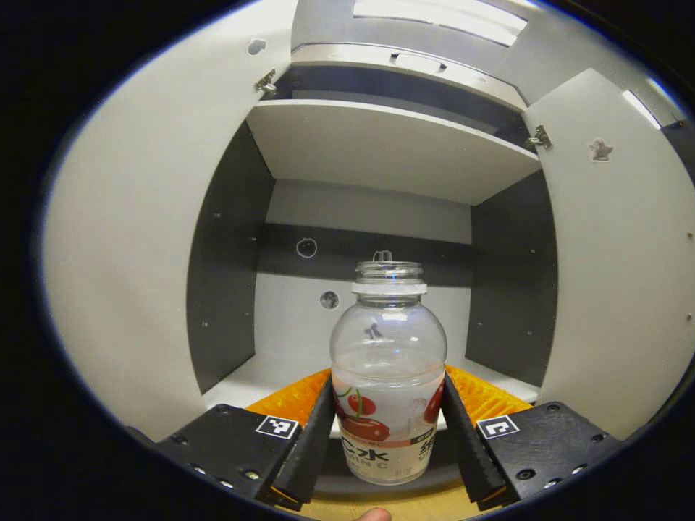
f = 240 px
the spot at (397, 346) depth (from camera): 10 centimetres.
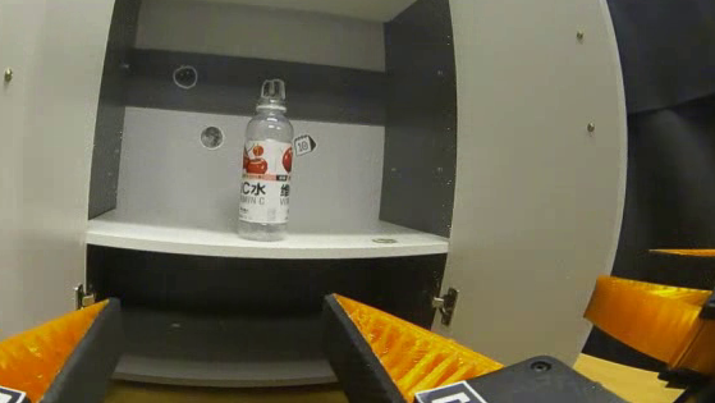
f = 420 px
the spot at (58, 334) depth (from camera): 11 centimetres.
